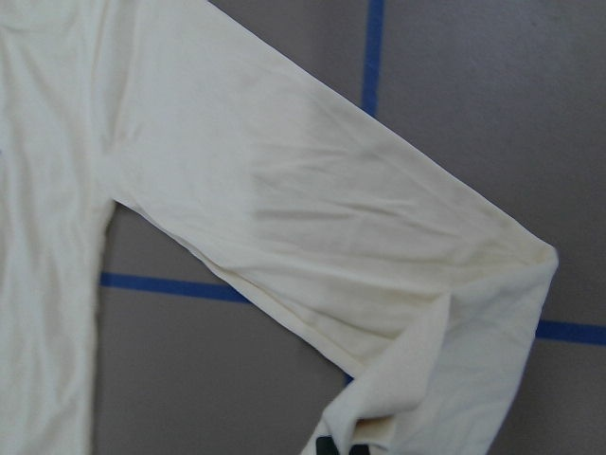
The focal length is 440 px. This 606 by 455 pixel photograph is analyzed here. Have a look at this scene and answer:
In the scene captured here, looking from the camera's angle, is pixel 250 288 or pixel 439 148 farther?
pixel 250 288

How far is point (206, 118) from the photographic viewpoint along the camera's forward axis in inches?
11.76

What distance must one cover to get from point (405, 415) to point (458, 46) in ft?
0.673

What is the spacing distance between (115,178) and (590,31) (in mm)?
307

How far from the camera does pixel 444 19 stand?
26.0cm

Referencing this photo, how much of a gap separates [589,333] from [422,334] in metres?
0.101

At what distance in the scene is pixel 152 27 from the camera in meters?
0.312

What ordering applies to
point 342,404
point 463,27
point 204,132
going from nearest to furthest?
point 342,404 → point 463,27 → point 204,132

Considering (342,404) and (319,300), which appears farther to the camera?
(319,300)

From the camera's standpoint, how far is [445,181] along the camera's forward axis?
10.01 inches

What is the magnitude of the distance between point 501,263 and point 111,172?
0.262 metres

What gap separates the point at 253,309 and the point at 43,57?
0.259 meters

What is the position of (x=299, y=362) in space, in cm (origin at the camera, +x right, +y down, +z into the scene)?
(-0.3, 8.4, 27.0)

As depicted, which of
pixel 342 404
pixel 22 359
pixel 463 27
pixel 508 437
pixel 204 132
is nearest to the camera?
pixel 342 404

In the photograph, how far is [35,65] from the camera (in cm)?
34.2

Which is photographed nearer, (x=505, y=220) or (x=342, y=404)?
(x=342, y=404)

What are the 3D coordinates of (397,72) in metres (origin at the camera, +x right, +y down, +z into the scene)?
(0.056, -0.093, 0.266)

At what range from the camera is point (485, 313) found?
8.80 inches

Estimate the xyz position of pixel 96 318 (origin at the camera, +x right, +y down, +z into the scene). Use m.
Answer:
(-0.148, 0.066, 0.310)

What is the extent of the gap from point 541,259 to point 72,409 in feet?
1.045

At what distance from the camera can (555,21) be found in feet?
0.799

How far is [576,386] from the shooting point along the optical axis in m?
0.229

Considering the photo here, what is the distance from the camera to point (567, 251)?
0.770 feet
